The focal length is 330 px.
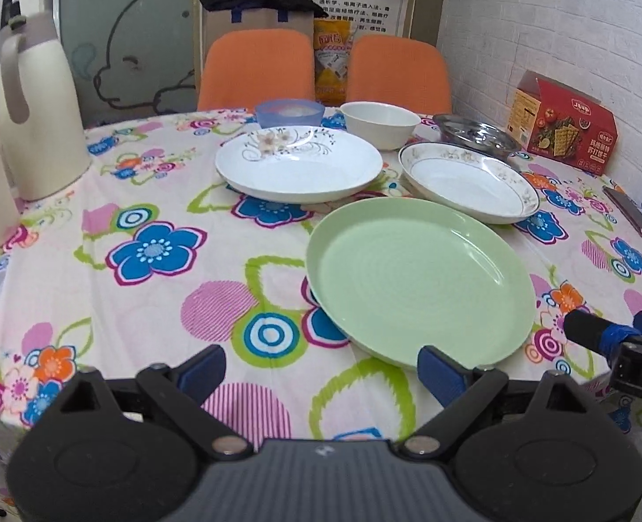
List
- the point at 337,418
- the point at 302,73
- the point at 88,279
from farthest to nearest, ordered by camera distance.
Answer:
the point at 302,73 > the point at 88,279 > the point at 337,418

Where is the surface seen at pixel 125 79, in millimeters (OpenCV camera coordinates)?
(-979, -910, 1238)

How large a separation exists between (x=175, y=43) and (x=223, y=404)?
1.628m

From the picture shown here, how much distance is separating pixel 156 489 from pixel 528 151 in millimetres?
720

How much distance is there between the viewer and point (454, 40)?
3.604ft

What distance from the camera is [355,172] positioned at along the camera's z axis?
0.372 metres

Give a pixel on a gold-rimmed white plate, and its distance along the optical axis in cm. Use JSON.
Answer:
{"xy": [467, 182], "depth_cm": 39.0}

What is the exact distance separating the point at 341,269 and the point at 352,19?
56.89 inches

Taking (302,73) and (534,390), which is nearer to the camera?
(534,390)

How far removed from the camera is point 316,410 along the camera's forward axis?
171 millimetres

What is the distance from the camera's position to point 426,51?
0.930 meters

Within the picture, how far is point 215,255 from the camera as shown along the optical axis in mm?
263

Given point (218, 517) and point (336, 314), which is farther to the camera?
point (336, 314)

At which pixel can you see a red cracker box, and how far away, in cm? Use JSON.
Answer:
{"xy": [564, 122], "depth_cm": 47.9}

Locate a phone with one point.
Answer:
[632, 212]

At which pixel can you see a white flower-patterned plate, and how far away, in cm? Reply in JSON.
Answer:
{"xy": [298, 162], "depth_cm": 39.4}

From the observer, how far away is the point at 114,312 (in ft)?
0.687

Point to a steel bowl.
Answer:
(476,138)

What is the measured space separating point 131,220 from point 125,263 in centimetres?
6.9

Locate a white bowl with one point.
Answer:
(381, 124)

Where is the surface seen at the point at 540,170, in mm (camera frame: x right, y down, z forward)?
(392, -165, 476)

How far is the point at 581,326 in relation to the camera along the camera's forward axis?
14.0 centimetres

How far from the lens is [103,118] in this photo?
4.381ft
